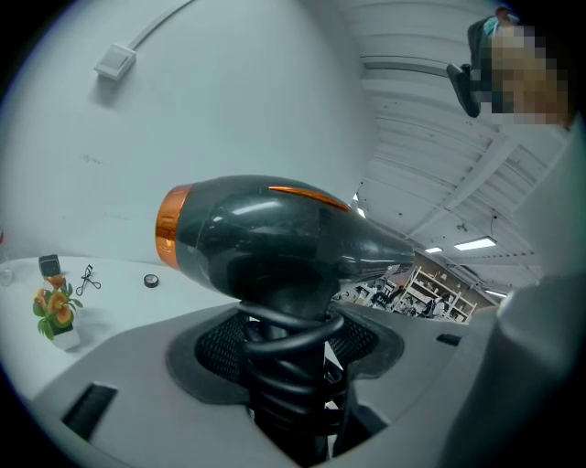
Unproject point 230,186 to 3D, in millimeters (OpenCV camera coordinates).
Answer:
(-33, -25, 68)

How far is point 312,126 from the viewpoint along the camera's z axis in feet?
2.18

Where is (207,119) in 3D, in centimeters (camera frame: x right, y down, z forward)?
(-28.5, -38.6, 33.8)

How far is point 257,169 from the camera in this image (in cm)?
57.6

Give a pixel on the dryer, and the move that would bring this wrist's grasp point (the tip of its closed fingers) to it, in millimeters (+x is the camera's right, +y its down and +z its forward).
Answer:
(266, 239), offset (-20, -51, -46)

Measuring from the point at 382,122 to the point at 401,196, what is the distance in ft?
6.36

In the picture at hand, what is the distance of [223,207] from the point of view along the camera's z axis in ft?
0.20

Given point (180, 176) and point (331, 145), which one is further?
point (331, 145)

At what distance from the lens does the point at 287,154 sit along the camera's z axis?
64.5cm

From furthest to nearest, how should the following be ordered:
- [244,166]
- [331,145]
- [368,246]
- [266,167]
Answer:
[331,145]
[266,167]
[244,166]
[368,246]

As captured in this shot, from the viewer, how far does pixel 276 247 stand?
66mm

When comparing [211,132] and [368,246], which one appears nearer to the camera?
[368,246]

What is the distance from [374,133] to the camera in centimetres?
130.9

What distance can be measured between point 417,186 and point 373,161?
2.963ft

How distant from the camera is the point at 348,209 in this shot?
8.4 centimetres

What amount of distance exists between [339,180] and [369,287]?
2.89 m

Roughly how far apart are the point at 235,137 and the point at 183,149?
195 millimetres

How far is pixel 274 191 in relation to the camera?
7.0cm
